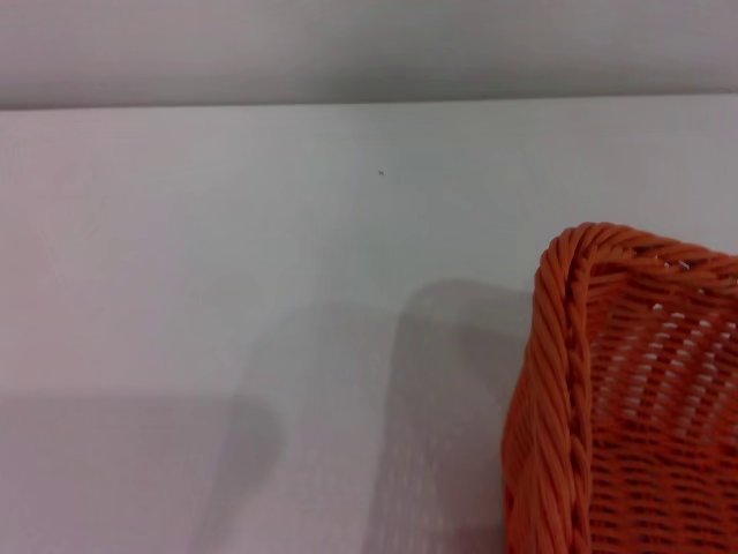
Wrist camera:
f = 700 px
Query: What's the distance to pixel (273, 519) from the camera position, in m?
Result: 0.269 m
Query: Say the depth of pixel (110, 312). (in m)
Result: 0.318 m
Query: Say the depth of pixel (168, 481). (in m)
Result: 0.275 m
Query: Which of pixel (441, 290) and pixel (374, 147) is at the greater distance from the camera?
Result: pixel (374, 147)
Query: what depth is pixel (411, 113) at
(in m)
Result: 0.421 m
Query: How far off is pixel (441, 290) from pixel (488, 476), in m?
Result: 0.093 m
Query: How far is pixel (488, 476) from where the picture was taken, in m?
Result: 0.291 m
